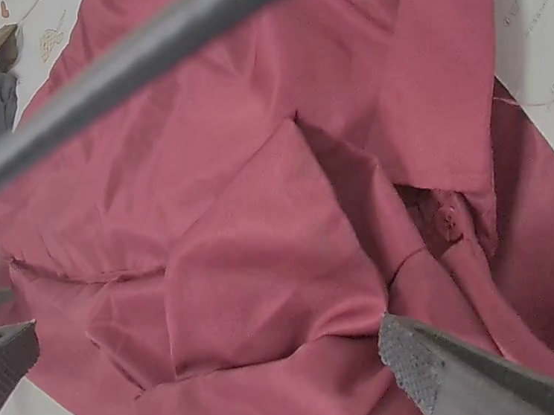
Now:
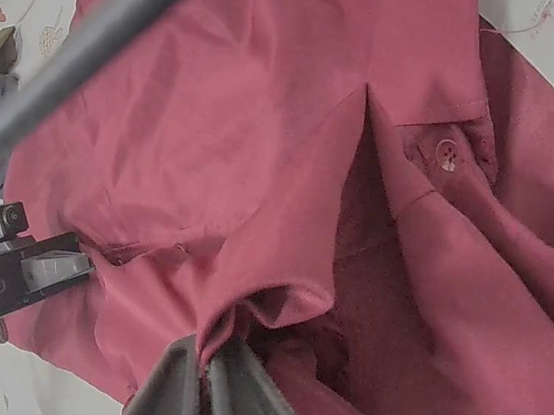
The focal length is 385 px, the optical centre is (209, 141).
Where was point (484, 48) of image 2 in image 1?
[496, 117]
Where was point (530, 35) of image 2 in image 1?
[547, 108]
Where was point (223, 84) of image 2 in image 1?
[221, 116]
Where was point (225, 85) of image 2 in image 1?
[223, 118]
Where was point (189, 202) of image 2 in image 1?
[179, 234]
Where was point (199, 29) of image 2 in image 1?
[201, 55]
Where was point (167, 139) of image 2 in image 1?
[161, 166]
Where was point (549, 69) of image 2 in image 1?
out of view
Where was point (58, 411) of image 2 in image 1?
out of view
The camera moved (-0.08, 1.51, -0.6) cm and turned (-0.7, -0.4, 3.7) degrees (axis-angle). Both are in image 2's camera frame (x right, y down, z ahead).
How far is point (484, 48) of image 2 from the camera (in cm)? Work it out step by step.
In image 1: (496, 117)
Lens distortion: too large to triangulate
Depth ≈ 11.2 cm
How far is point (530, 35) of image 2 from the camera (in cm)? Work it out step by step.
In image 1: (547, 108)
Lens distortion: too large to triangulate
Depth ≈ 9.7 cm
